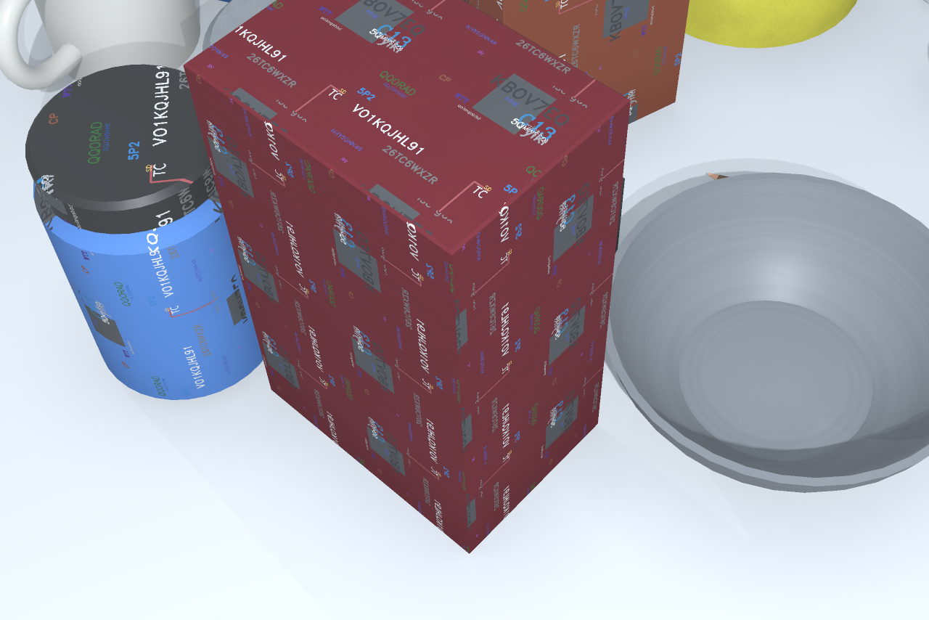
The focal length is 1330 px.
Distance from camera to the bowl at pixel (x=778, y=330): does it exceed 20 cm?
Yes.
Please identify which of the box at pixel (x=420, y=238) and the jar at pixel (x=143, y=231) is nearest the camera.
box
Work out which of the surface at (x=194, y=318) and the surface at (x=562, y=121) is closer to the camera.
surface at (x=562, y=121)
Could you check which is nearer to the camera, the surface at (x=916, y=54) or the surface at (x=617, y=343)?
surface at (x=617, y=343)
